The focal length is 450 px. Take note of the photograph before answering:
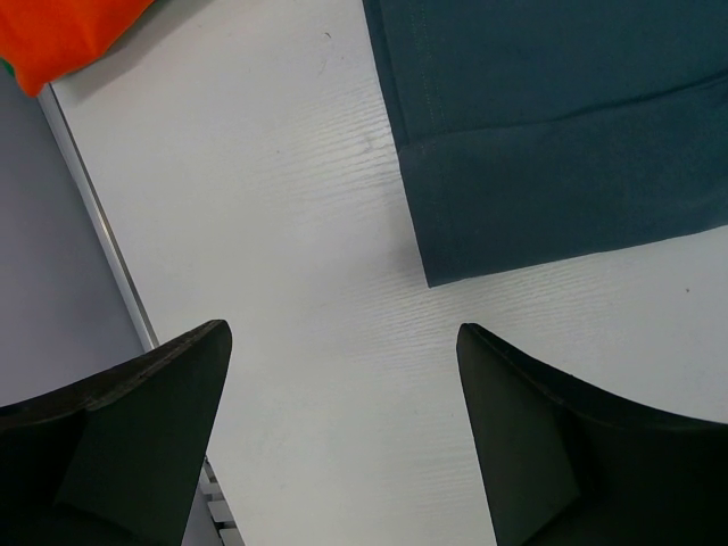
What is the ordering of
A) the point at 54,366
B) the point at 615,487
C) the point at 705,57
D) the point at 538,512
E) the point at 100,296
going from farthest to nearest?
1. the point at 100,296
2. the point at 54,366
3. the point at 705,57
4. the point at 538,512
5. the point at 615,487

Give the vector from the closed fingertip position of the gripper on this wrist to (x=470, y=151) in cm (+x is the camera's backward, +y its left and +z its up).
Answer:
(-9.4, -6.6, 8.7)

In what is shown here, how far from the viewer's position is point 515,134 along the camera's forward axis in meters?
0.24

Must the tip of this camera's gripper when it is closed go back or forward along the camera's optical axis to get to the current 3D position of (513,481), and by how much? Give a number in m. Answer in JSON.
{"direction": "back", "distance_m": 0.051}

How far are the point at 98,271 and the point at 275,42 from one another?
0.23 meters

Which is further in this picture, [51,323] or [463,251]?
[51,323]

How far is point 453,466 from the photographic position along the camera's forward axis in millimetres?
311

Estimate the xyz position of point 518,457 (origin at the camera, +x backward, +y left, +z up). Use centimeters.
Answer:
(-9.6, -3.4, -3.9)

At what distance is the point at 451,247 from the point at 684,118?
5.20 inches

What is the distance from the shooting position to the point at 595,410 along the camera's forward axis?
7.5 cm

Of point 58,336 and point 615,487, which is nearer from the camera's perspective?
point 615,487

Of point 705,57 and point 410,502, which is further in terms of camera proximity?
point 410,502

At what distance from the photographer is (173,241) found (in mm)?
312

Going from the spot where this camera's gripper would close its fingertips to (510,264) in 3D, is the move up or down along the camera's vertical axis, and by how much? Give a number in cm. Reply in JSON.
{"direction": "up", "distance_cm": 2.6}

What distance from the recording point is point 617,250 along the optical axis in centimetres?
25.1

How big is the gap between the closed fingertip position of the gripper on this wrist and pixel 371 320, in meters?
0.15

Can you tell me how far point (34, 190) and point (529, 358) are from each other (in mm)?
355

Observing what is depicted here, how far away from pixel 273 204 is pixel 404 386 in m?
0.15

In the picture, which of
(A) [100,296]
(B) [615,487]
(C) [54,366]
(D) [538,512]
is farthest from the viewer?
(A) [100,296]

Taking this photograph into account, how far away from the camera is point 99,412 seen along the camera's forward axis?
0.253 feet

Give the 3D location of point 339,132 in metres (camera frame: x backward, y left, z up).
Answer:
(-0.268, 0.012, 0.089)

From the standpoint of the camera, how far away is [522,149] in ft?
0.79

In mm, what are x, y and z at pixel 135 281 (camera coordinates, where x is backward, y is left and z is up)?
(-328, 166, -1)

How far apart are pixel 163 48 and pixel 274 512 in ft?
1.14

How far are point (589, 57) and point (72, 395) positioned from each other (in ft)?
0.87

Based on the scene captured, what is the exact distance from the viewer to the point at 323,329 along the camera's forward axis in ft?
1.00

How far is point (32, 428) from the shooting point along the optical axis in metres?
0.06
